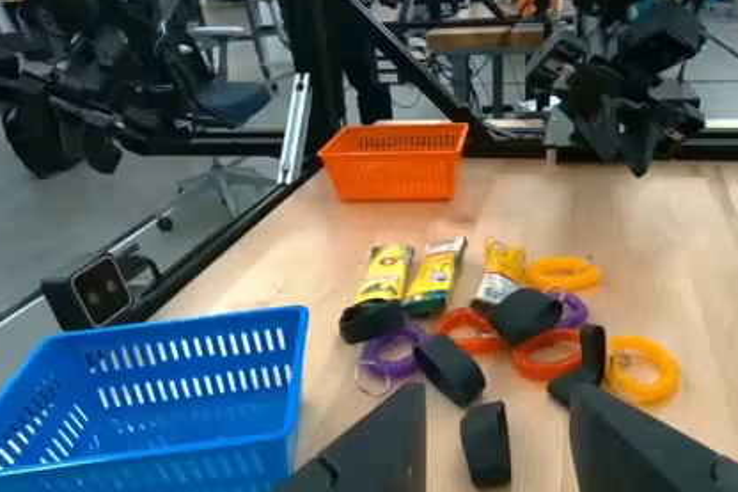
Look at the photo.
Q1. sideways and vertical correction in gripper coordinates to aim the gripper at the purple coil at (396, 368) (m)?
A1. left: 0.046 meters / down: 0.108 meters

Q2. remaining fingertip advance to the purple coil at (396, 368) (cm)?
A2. ~23.5 centimeters

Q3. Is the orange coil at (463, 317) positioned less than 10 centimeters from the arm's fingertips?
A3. nope

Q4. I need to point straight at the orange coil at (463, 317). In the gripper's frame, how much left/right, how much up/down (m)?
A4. left: 0.002 meters / down: 0.095 meters

